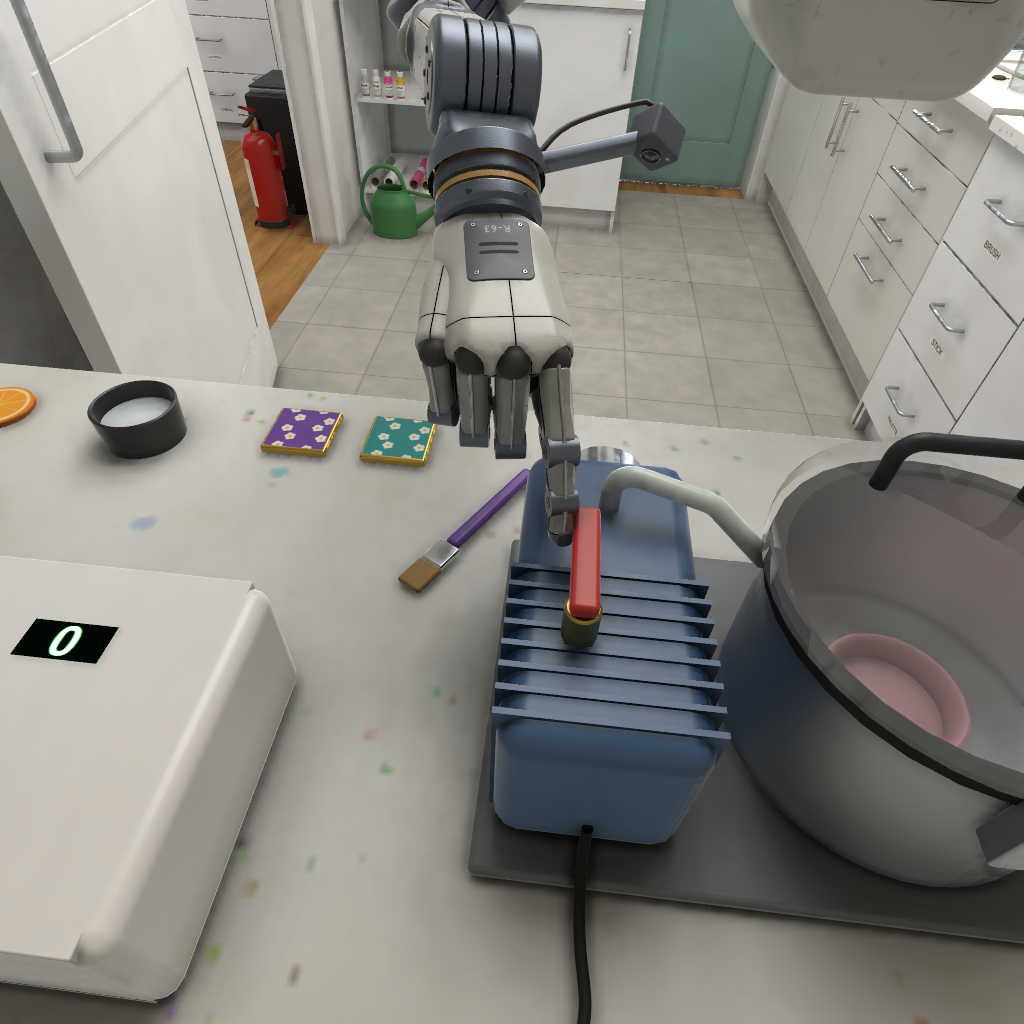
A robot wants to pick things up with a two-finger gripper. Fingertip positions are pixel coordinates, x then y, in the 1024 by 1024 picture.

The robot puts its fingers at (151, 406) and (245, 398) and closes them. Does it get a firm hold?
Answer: No

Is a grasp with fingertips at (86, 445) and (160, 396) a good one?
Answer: Yes

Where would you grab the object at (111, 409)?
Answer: [[92, 448], [196, 416]]

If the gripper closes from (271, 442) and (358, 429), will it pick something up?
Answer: No

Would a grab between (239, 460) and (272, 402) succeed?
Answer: No

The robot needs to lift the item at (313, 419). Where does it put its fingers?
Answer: [[261, 431], [347, 438]]

